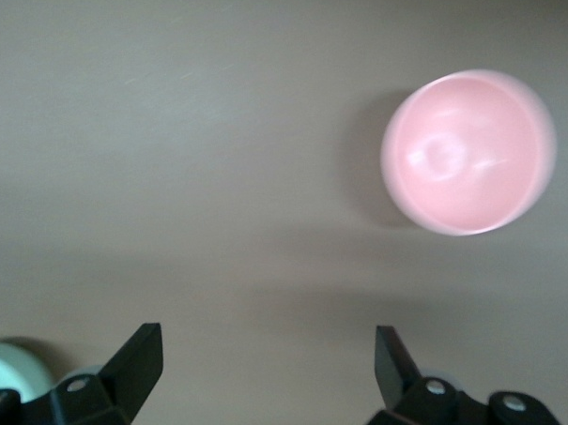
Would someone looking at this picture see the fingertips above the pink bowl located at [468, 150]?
No.
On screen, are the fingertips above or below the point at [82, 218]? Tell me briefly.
The fingertips appear below the point at [82, 218] in the 2D image.
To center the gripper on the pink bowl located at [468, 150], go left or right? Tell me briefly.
The pink bowl? right.
